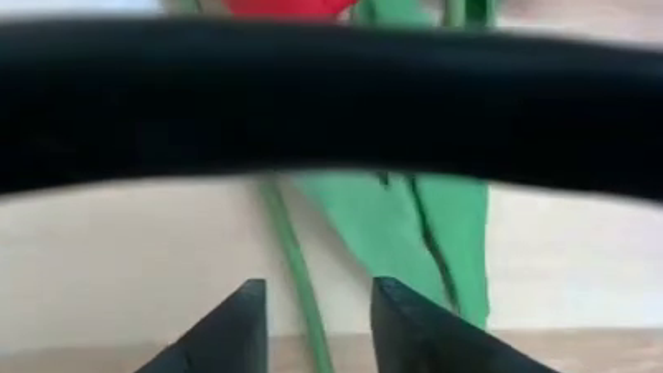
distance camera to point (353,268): 5.7 inches
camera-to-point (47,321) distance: 4.7 inches
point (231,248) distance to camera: 5.2 inches
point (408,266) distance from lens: 5.4 inches
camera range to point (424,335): 3.1 inches
